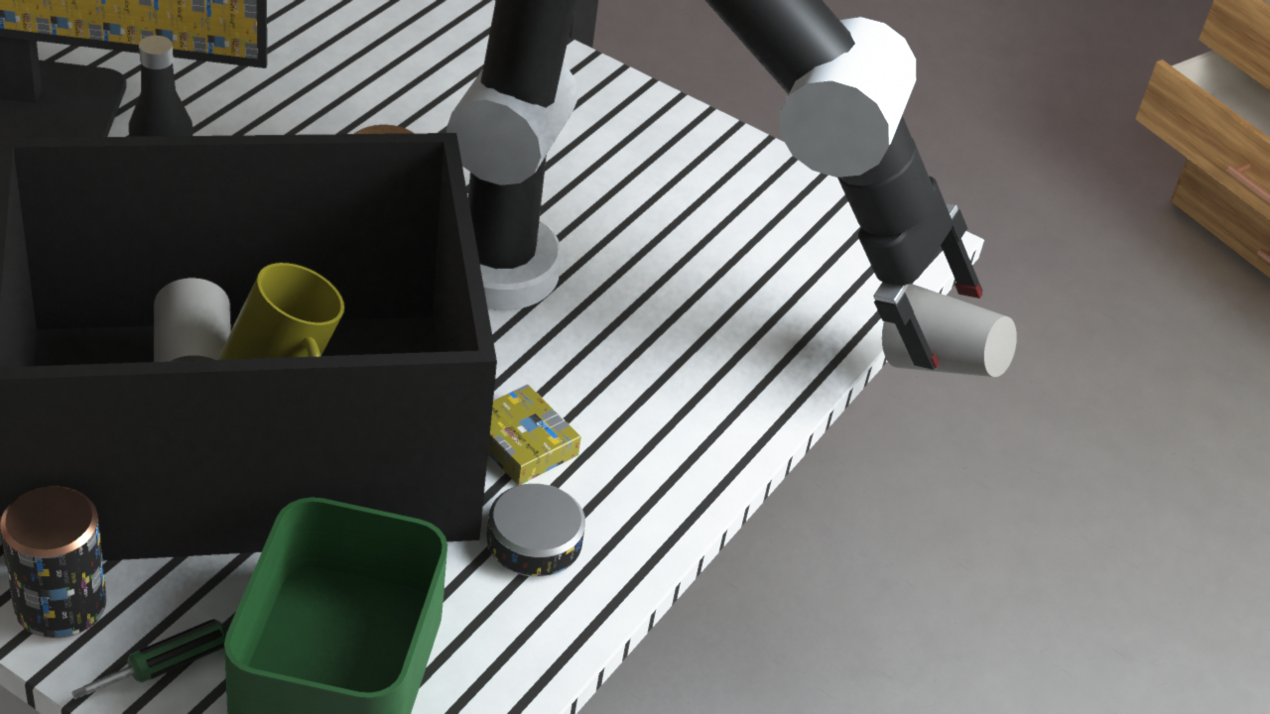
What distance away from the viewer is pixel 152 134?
5.994ft

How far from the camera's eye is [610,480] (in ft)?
5.83

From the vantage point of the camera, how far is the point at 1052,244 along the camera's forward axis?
3.10m

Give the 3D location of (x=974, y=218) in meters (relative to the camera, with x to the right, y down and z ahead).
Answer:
(0.548, -0.223, 3.122)

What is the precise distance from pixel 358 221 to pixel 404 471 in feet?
0.95

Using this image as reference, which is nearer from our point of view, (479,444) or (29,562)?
(29,562)

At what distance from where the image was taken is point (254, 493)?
1614 mm

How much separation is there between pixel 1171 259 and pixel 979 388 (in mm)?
494

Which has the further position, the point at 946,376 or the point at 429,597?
the point at 946,376

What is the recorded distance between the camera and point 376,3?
89.99 inches

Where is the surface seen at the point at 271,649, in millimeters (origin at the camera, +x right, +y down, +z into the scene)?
(-299, 240, 1591)

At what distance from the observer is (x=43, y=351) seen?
180.5 centimetres

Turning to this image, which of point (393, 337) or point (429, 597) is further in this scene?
point (393, 337)

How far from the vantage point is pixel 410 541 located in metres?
1.61

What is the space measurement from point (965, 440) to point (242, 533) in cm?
136.5

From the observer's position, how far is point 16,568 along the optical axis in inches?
59.92

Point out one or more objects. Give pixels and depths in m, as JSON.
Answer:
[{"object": "mug", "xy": [279, 328], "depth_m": 1.617}]

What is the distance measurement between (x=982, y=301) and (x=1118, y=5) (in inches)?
37.95
